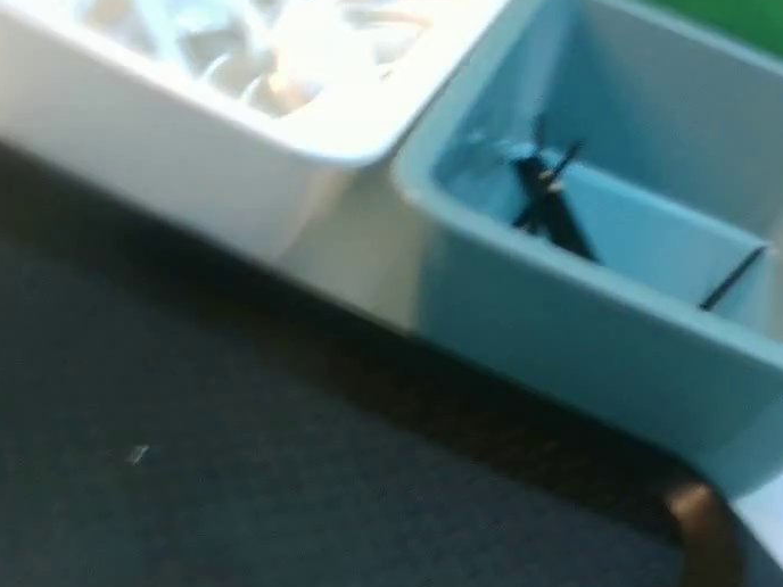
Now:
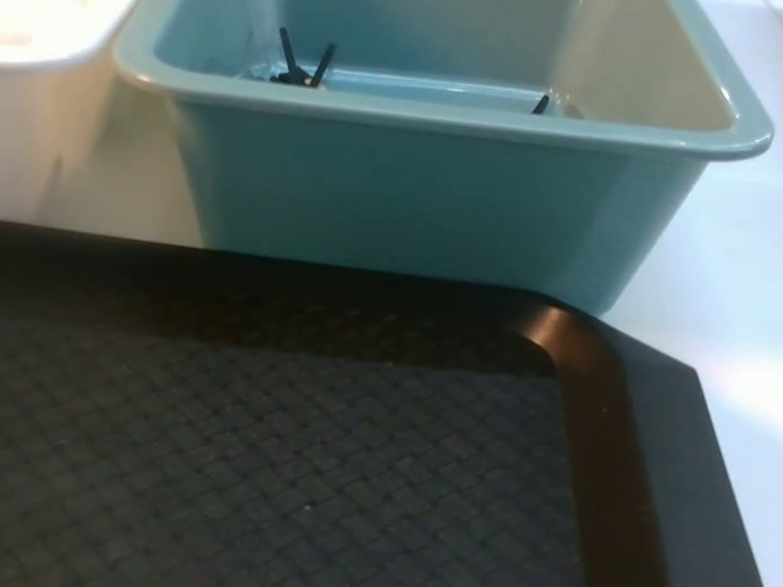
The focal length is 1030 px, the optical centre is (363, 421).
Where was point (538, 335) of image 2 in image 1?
[679, 505]
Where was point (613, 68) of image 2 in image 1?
out of view
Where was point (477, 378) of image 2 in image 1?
[610, 529]
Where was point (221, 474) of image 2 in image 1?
[370, 558]
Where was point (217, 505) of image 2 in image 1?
[360, 586]
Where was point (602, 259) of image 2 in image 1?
[758, 460]
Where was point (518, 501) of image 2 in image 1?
out of view
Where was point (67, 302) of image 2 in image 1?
[284, 348]
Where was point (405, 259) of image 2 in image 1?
[581, 400]
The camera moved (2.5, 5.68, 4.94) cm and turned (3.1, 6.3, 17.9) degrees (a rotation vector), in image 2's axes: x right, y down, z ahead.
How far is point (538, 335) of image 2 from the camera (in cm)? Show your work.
Match in image 1: (679, 505)
Lens distortion: small
Without the rotation = (679, 505) rotated by (-3.1, -6.3, -17.9) degrees = (580, 476)
Shift in y = 476 - 335 = 141 px
Pixels from centre = 476 - 421 = 55 px
Depth = (focal length * move down - pixels from centre * move ahead) / shift = (1030 * 5.68 - 55 * 4.94) / 141 = (5850.4 - 271.7) / 141 = 5578.7 / 141 = 39.6 cm
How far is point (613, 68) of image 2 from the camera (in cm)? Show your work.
Match in image 1: out of view, so can't triangulate
Depth by eye: about 51.0 cm
